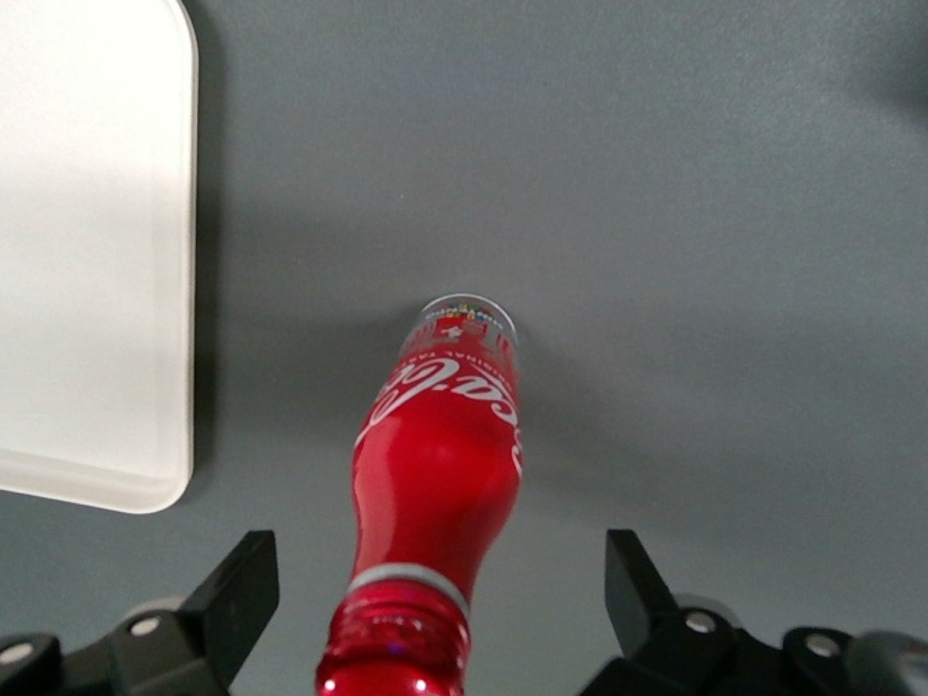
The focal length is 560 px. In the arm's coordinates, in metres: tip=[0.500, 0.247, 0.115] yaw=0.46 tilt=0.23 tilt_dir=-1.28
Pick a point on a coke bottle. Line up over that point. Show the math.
Coke bottle: at (437, 471)
Where the gripper would land: (461, 365)
Gap right in the image ≈ 0.003 m
Gap up in the image ≈ 0.026 m, after correcting for the viewing angle (in raw pixels, the point is below the landing spot)
Image right, in the arm's axes = (cos(yaw), sin(yaw)) = (cos(0.46), sin(0.46)) = (0.896, 0.444)
Image up, in the arm's axes = (-sin(yaw), cos(yaw)) = (-0.444, 0.896)
Move = gap right × image right + gap up × image up = 0.003 × (0.896, 0.444) + 0.026 × (-0.444, 0.896) = (-0.009, 0.025) m
Target = tip + move = (0.500, 0.247) + (-0.009, 0.025) = (0.491, 0.272) m
Length of the move = √((-0.009)² + 0.025²) = 0.027 m
Already lined up (within 0.02 m)? 0.027 ≥ 0.02, so no
